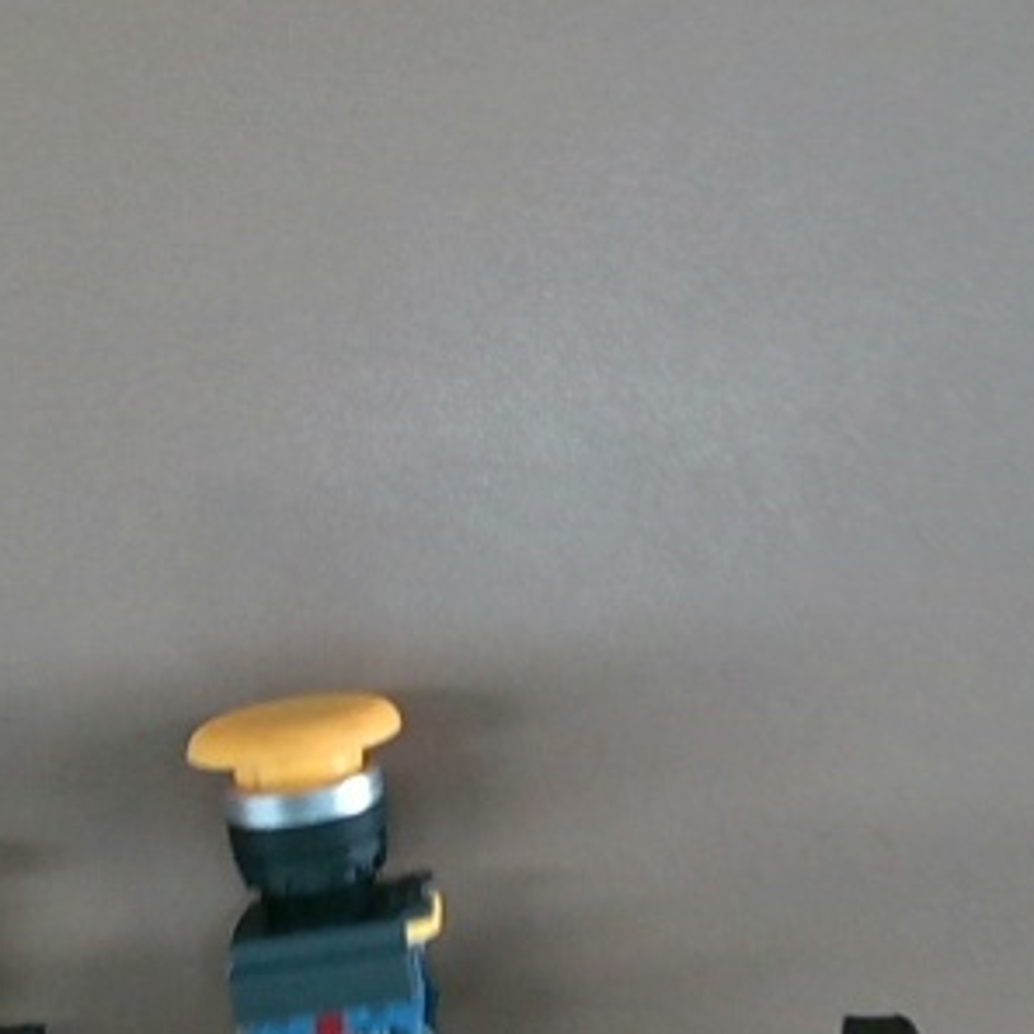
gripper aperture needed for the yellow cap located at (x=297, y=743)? About 1.8 centimeters, judging by the image.
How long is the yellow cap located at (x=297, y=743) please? Looks like 3.9 centimeters.
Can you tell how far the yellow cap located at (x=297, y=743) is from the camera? Around 24.6 centimeters.
